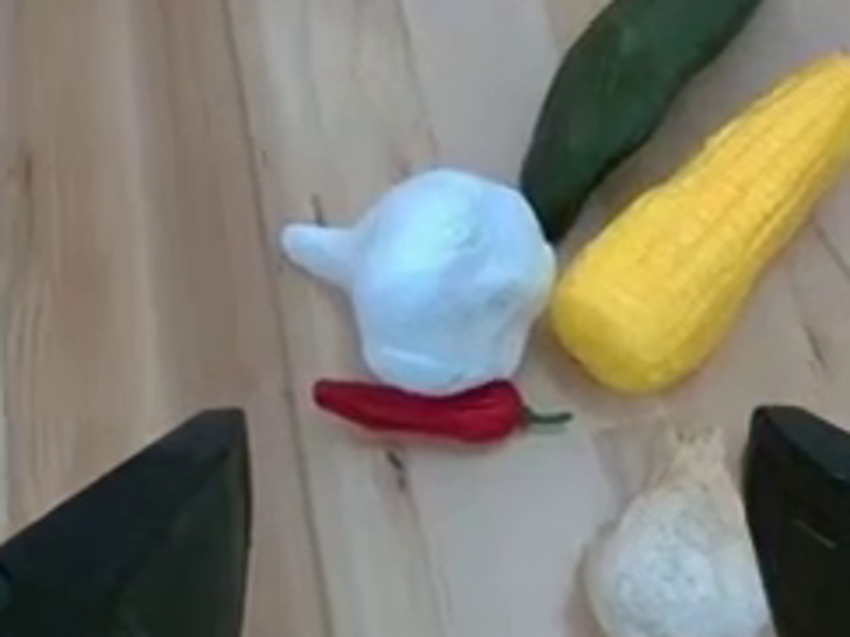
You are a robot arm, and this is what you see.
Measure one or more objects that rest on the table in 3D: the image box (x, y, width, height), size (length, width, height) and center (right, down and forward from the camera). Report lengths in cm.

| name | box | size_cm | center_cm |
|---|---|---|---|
| white garlic plush toy | [280, 168, 276, 228] | [7.0, 4.9, 5.2] | [-0.4, -0.4, 28.9] |
| red chili pepper | [311, 382, 259, 62] | [6.2, 1.2, 1.5] | [0.3, 2.6, 29.6] |

